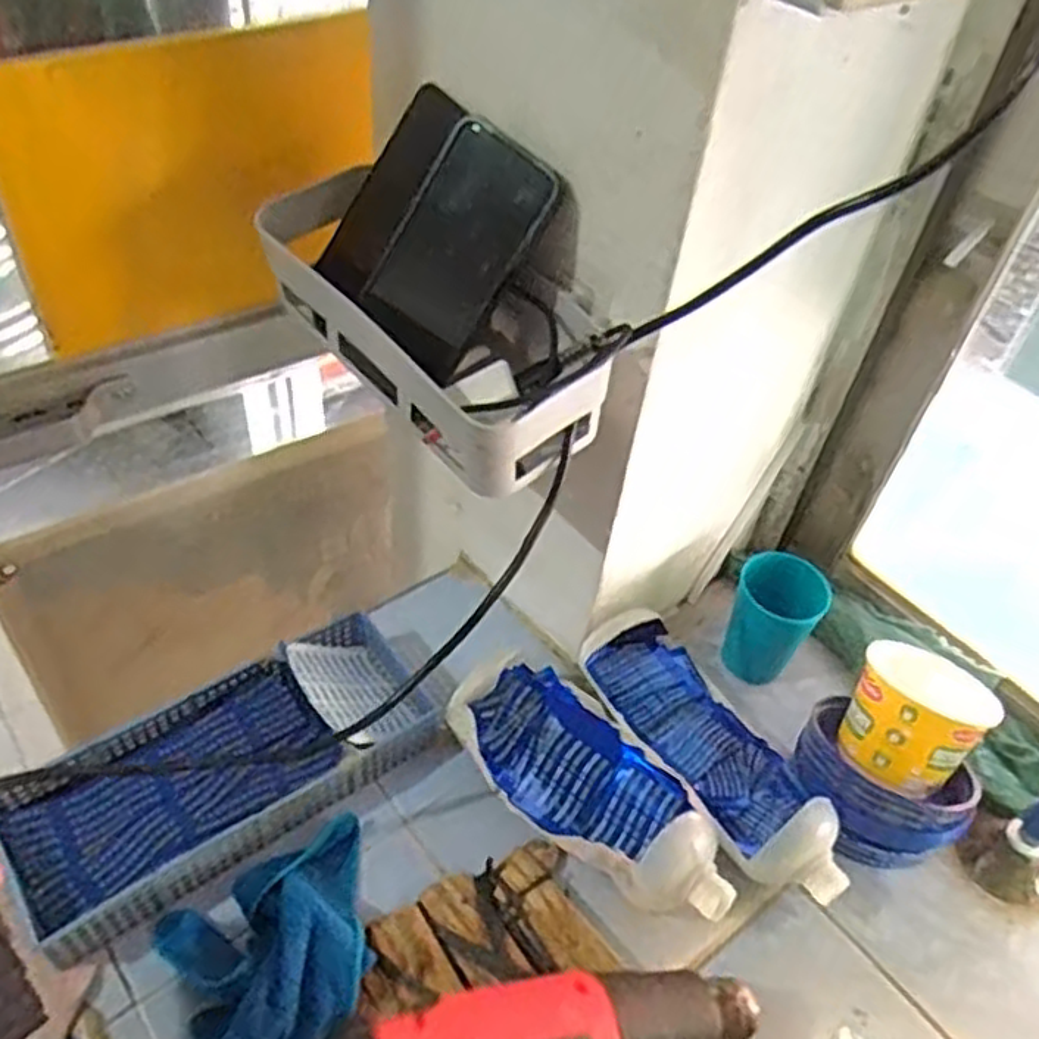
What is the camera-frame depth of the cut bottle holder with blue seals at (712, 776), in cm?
66.7
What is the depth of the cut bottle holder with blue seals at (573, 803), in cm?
63.6
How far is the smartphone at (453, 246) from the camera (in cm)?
53.9
